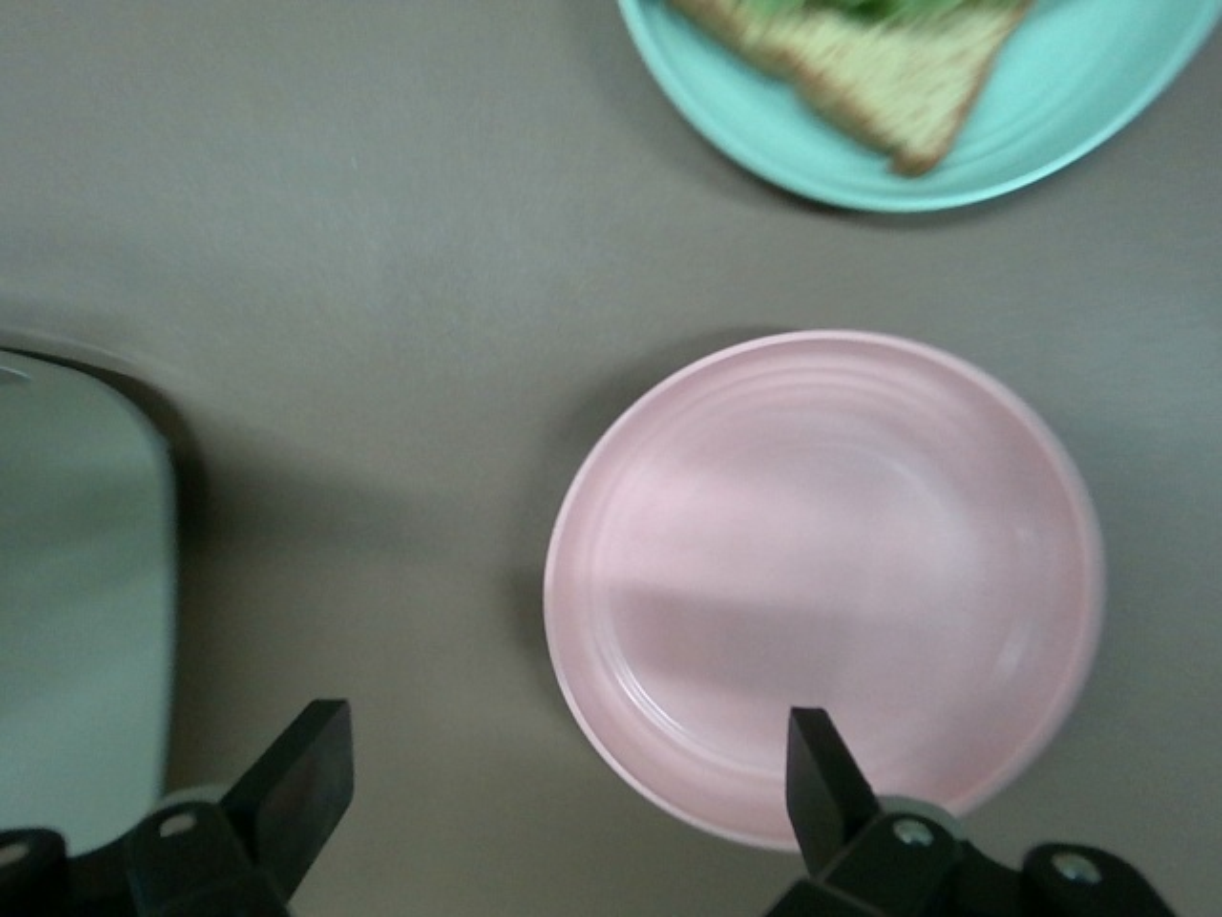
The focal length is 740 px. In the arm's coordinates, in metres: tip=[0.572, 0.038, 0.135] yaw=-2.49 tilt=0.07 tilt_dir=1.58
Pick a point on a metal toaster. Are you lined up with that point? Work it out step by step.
Metal toaster: pixel (75, 593)
Spot straight below the gripper: (604, 579)
Error right in the picture: about -0.165 m
Error up in the picture: about 0.014 m
Picture right, in the arm's axes = (cos(yaw), sin(yaw)) = (cos(-2.49), sin(-2.49)) = (-0.795, -0.606)
Picture up, in the arm's axes = (-sin(yaw), cos(yaw)) = (0.606, -0.795)
Move = error right * picture right + error up * picture up = -0.165 * (-0.795, -0.606) + 0.014 * (0.606, -0.795) = (0.140, 0.089) m
New position = tip + move = (0.572, 0.038) + (0.140, 0.089) = (0.712, 0.127) m
Length of the move = sqrt(0.140^2 + 0.089^2) = 0.166 m
Lined up (within 0.02 m)? 0.166 >= 0.02, so no
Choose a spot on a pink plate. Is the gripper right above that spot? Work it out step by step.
Pink plate: pixel (823, 585)
Spot straight below the gripper: (604, 579)
Error right in the picture: about 0.086 m
Error up in the picture: about -0.004 m
Picture right, in the arm's axes = (cos(yaw), sin(yaw)) = (cos(-2.49), sin(-2.49)) = (-0.795, -0.606)
Picture up, in the arm's axes = (-sin(yaw), cos(yaw)) = (0.606, -0.795)
Move = error right * picture right + error up * picture up = 0.086 * (-0.795, -0.606) + (-0.004) * (0.606, -0.795) = (-0.071, -0.049) m
New position = tip + move = (0.572, 0.038) + (-0.071, -0.049) = (0.501, -0.011) m
Length of the move = sqrt((-0.071)^2 + (-0.049)^2) = 0.086 m
Lined up (within 0.02 m)? 0.086 >= 0.02, so no
